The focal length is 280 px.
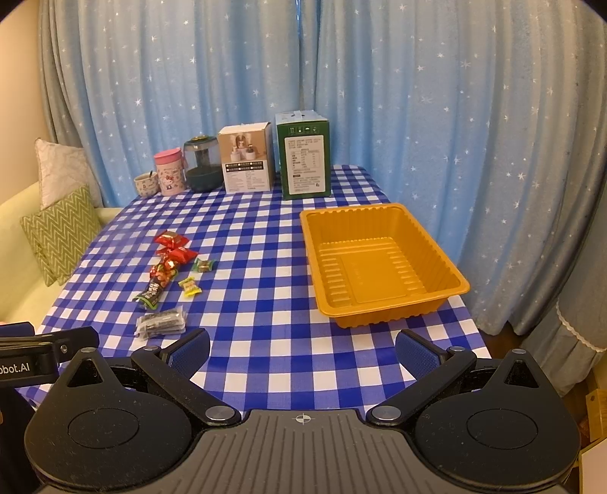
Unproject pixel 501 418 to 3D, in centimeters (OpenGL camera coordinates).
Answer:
(4.6, -3.6, -4.6)

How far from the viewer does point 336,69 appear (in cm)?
74.2

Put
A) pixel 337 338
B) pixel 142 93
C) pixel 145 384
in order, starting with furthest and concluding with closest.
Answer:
1. pixel 142 93
2. pixel 337 338
3. pixel 145 384

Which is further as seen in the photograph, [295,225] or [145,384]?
[295,225]

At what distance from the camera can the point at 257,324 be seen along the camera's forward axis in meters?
0.41

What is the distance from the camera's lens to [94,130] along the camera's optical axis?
108.6 cm

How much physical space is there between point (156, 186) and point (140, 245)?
0.34 m

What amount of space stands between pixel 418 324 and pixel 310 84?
0.83 meters

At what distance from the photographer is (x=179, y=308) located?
1.346 ft

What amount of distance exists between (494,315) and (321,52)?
4.324 feet

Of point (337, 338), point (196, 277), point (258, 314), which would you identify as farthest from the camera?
point (196, 277)

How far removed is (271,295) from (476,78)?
953 millimetres

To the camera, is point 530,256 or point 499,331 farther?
point 499,331

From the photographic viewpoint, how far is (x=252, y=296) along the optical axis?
45.2 centimetres

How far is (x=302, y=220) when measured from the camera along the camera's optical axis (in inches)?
20.13

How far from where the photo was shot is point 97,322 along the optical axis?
40.4 cm

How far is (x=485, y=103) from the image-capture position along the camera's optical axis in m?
0.72

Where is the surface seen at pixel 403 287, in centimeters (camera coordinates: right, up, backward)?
(16.6, -4.1, -44.8)

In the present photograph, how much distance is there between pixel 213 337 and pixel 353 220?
33.5 cm

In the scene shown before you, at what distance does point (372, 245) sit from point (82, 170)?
1.51m

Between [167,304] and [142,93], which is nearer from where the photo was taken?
[167,304]

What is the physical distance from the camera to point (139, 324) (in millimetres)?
384

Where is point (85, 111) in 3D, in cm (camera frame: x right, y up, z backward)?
(-113.2, 78.8, -99.9)
